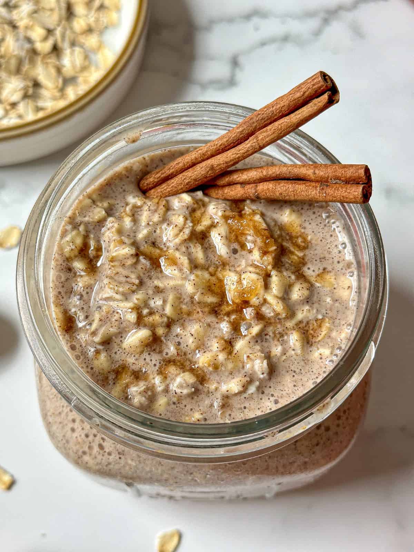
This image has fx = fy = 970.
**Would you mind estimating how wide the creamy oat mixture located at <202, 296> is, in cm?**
7.1

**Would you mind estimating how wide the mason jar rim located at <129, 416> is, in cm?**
8.1

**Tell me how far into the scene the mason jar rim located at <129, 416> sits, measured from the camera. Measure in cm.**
21.1

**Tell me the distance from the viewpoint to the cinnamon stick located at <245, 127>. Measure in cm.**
22.8

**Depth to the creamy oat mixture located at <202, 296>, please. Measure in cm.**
22.6

